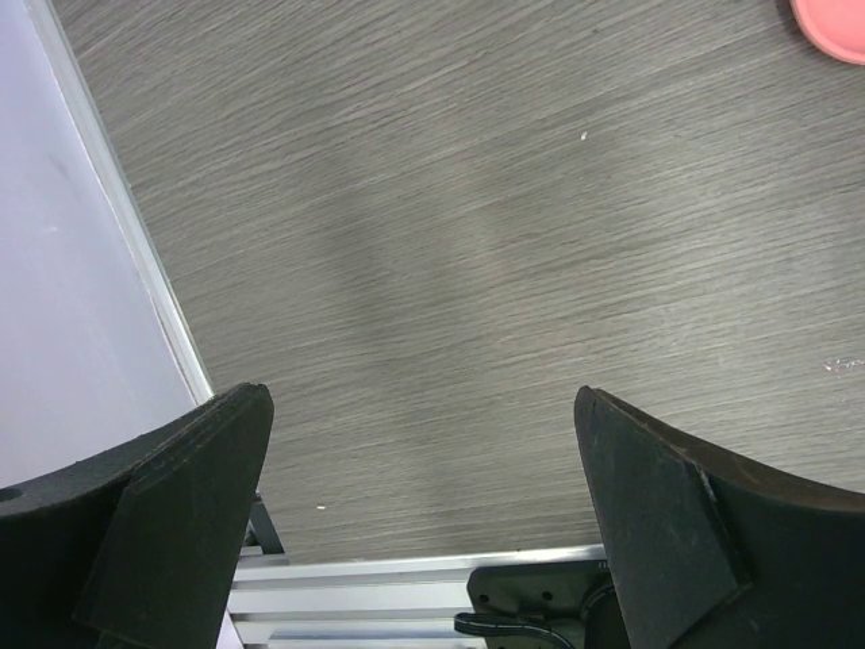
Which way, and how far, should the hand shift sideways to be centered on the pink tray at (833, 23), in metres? 0.156m right.
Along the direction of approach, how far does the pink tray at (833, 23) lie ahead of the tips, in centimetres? About 13.4cm.
